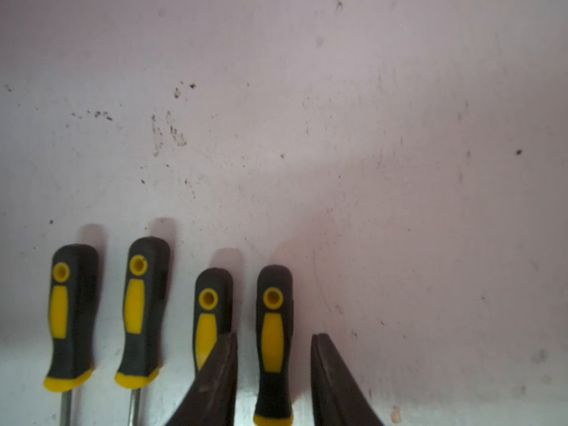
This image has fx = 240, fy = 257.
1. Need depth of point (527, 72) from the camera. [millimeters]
117 millimeters
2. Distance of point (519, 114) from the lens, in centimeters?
11.5 centimeters
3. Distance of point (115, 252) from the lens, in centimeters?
11.9 centimeters
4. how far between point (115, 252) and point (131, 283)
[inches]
1.1 inches
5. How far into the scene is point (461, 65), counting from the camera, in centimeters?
12.0 centimeters
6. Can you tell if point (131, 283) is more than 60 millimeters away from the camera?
yep
